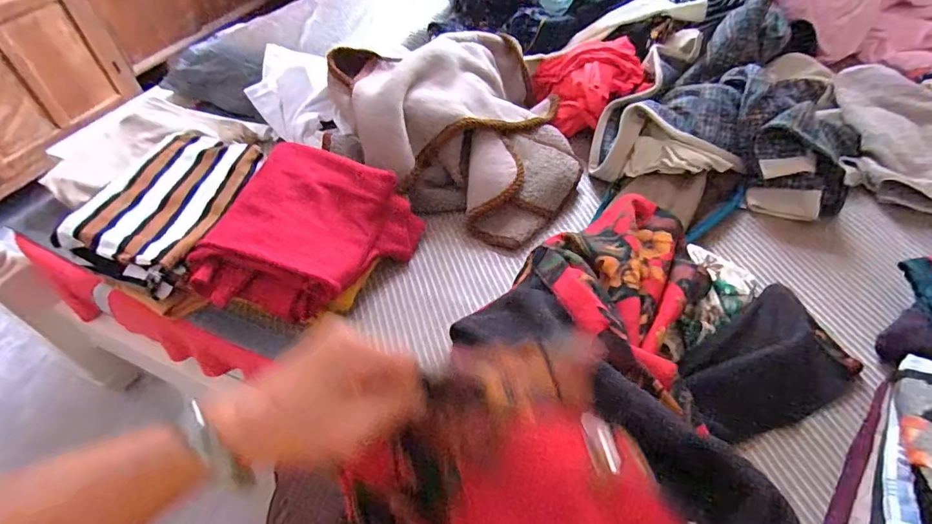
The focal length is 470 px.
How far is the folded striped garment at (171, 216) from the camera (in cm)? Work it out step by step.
Endpoints: (200, 132), (105, 275)
Actual size ≈ 24.9 cm
Size in the image = √((200 - 105)² + (275 - 132)²) = 172 px
Depth = focal length · actual size / size in the image = 470 · 24.9 / 172 = 68.0 cm
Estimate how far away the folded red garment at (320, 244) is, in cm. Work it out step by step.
Endpoints: (339, 154), (220, 305)
Actual size ≈ 26.2 cm
Size in the image = √((339 - 220)² + (305 - 154)²) = 192 px
Depth = focal length · actual size / size in the image = 470 · 26.2 / 192 = 64.1 cm
